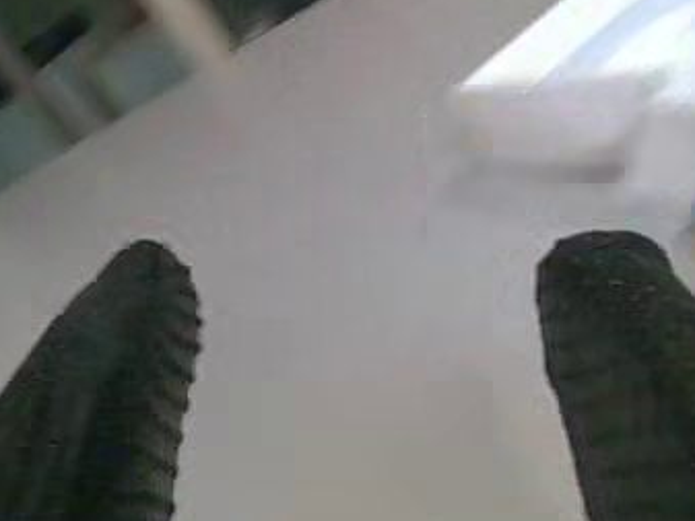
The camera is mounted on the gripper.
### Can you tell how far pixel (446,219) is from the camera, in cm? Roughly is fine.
29 cm.

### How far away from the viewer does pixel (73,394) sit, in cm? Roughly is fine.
Maybe 7 cm.

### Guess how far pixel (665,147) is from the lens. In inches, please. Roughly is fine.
I'd say 9 in.

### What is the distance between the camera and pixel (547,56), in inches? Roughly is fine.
About 12 in from the camera.

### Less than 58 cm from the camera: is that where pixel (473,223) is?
yes

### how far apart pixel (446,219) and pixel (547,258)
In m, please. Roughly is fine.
Roughly 0.19 m in a straight line.

